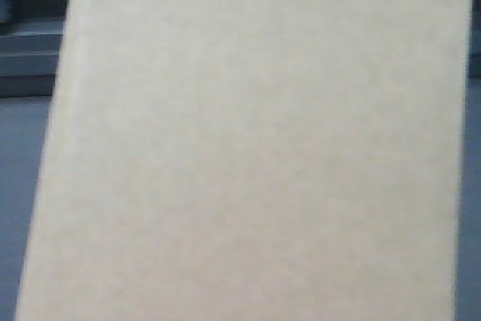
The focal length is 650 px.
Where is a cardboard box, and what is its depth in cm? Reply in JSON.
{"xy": [255, 220], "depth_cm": 8.3}
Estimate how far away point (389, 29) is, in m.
0.09
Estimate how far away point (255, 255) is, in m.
0.08
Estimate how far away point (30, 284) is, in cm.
8.4
